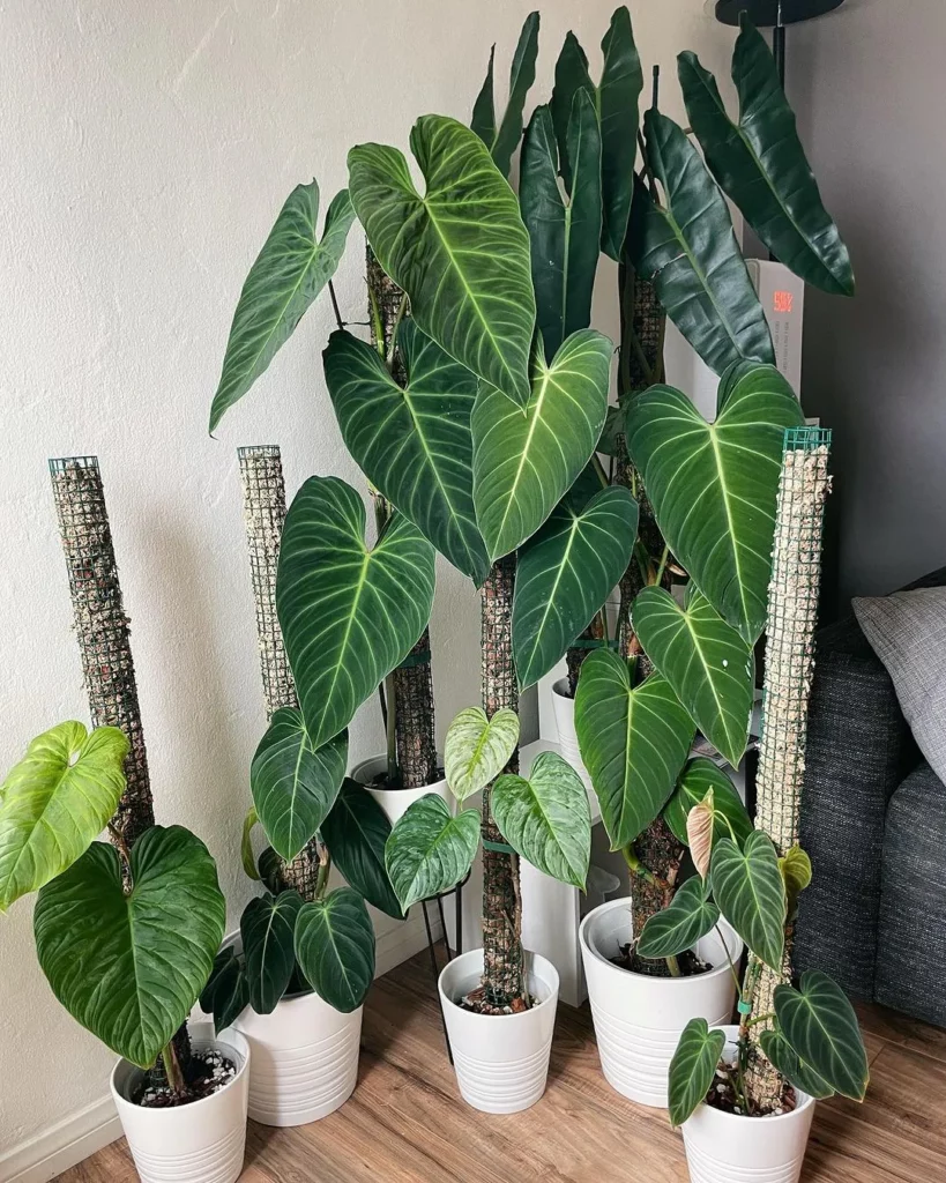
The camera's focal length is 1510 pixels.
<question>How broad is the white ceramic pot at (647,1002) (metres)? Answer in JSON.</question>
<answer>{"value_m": 0.184}</answer>
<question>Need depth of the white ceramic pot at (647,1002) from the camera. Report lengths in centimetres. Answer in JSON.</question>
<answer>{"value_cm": 189.9}</answer>
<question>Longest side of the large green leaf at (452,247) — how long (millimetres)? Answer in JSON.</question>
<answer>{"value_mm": 317}</answer>
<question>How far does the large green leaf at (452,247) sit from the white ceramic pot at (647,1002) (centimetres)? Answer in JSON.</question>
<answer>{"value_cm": 95.8}</answer>
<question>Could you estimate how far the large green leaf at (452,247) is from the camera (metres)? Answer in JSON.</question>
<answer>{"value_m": 1.614}</answer>
